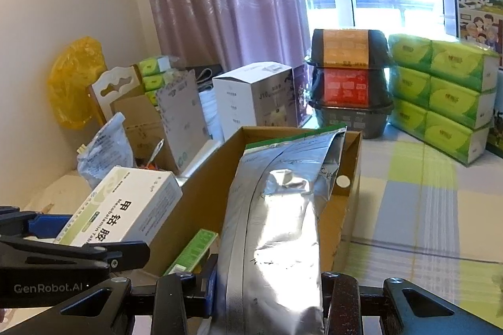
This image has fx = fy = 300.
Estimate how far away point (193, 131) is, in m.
1.45
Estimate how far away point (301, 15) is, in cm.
135.0
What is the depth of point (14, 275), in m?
0.09
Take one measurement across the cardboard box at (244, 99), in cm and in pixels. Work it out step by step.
Real span ≈ 18.2 cm
Endpoints: (217, 105), (294, 91)
Span in the image = √((294 - 217)² + (105 - 91)²) = 78 px
